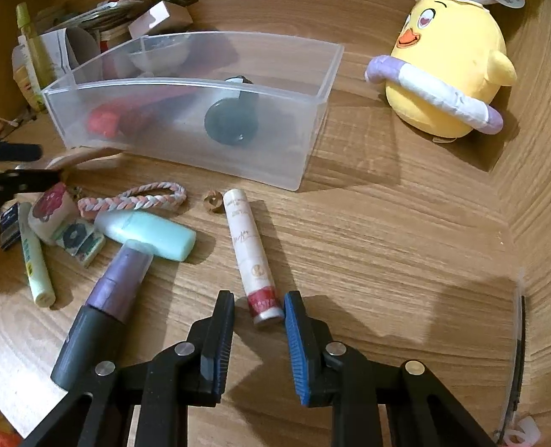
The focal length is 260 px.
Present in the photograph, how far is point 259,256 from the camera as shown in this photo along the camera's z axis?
13.1 cm

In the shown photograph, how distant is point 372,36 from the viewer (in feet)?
0.925

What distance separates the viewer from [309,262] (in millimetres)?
147

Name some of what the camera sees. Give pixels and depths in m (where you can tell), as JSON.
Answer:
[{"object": "white tube", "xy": [248, 250], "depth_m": 0.132}, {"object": "dark dropper bottle", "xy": [231, 115], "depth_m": 0.143}, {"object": "yellow chick plush", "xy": [447, 73], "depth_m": 0.167}, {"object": "purple-black tube", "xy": [108, 301], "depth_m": 0.101}, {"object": "clear plastic bin", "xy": [176, 81]}]

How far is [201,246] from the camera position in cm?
14.9

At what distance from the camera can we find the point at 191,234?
0.141 meters

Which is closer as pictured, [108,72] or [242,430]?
[242,430]

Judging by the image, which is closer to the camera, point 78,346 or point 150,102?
point 78,346

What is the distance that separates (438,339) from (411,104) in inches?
8.26

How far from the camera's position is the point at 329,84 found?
133mm

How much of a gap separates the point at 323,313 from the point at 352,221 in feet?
0.221

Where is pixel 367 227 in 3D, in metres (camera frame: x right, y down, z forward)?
(0.061, 0.002, 0.166)

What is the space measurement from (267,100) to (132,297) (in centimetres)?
12.5

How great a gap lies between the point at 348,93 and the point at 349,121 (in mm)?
84

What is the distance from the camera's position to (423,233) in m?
0.167

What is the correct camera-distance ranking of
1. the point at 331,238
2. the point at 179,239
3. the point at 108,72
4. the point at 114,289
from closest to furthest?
1. the point at 114,289
2. the point at 179,239
3. the point at 331,238
4. the point at 108,72

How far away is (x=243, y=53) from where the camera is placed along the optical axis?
0.246 m

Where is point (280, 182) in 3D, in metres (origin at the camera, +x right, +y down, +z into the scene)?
(0.004, -0.028, 0.177)
